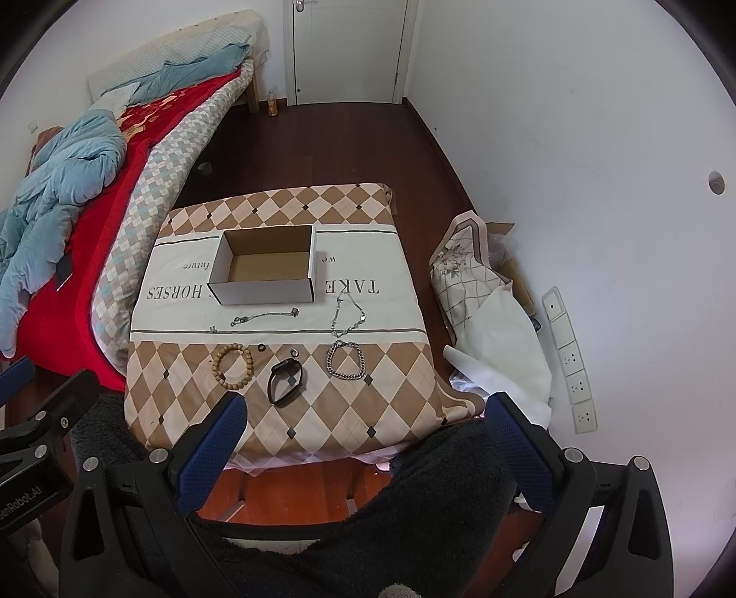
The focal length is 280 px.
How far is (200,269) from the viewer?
505mm

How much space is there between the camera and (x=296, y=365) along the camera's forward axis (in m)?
0.437

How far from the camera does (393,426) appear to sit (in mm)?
405

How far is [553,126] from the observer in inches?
22.63

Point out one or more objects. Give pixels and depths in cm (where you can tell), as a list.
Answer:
- silver chain bracelet (344, 360)
- thin chain (265, 317)
- empty white cardboard box (267, 269): 51.3 cm
- black band (284, 380)
- wooden bead bracelet (233, 362)
- thin necklace (348, 317)

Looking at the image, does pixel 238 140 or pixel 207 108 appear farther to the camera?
pixel 238 140

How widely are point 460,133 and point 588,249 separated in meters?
0.954

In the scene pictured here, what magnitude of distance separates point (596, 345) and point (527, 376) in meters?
0.218

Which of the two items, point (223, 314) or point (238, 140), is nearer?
point (223, 314)

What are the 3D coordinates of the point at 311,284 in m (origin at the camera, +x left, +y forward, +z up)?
(0.086, 0.440, 0.044)

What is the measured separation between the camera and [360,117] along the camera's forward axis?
1699 millimetres

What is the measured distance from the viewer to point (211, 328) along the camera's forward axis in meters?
0.445

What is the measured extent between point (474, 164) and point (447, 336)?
79.6 cm

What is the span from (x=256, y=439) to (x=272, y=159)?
1.514m

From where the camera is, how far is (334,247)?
21.63 inches

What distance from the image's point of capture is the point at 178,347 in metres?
0.427

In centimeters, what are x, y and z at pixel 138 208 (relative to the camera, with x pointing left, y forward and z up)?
(64.0, 56.6, 29.3)

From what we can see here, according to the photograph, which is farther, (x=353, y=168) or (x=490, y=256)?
(x=353, y=168)
